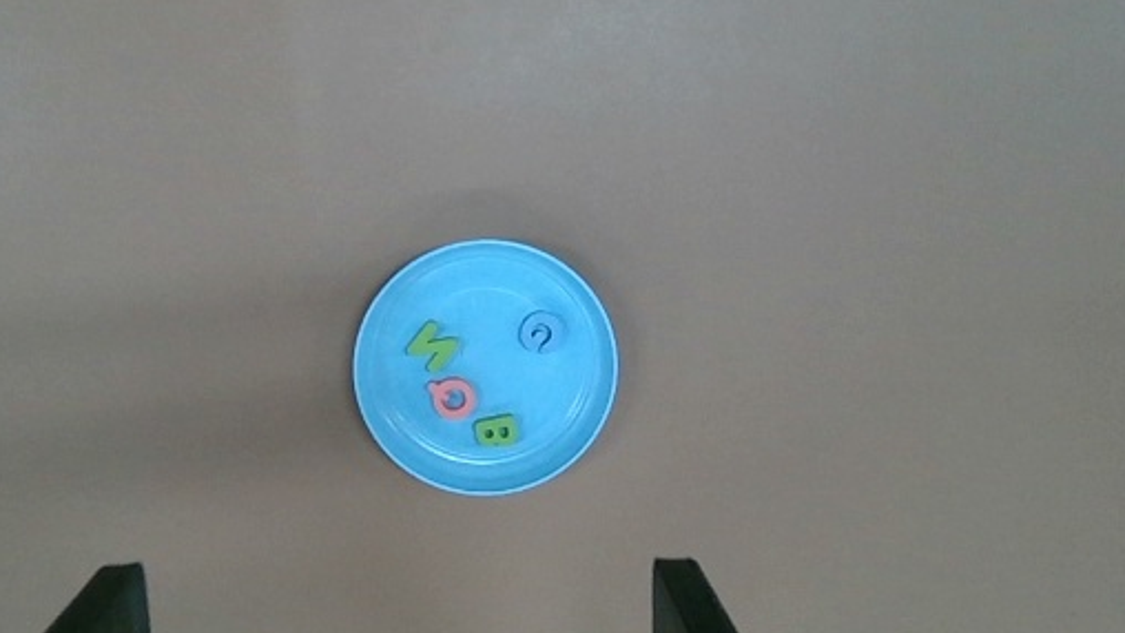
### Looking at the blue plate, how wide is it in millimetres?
198 mm

